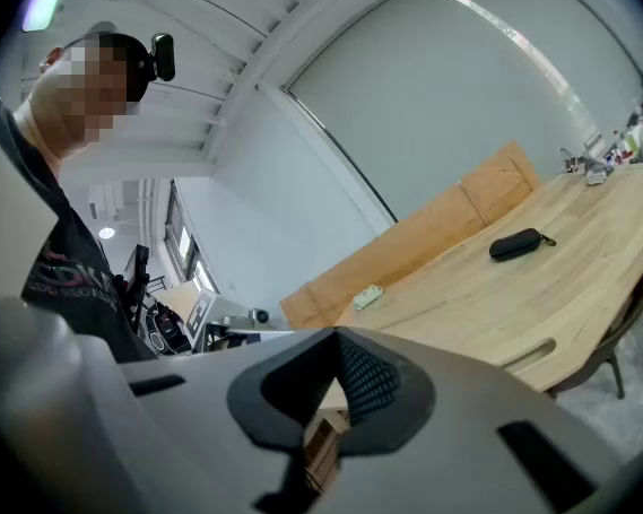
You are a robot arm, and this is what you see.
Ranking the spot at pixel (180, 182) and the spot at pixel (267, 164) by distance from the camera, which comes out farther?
the spot at pixel (180, 182)
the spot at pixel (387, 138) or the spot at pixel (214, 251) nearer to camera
the spot at pixel (387, 138)
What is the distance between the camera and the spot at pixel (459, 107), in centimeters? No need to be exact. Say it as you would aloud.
sixty-two centimetres
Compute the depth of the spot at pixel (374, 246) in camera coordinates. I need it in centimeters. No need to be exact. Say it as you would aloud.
ninety-three centimetres
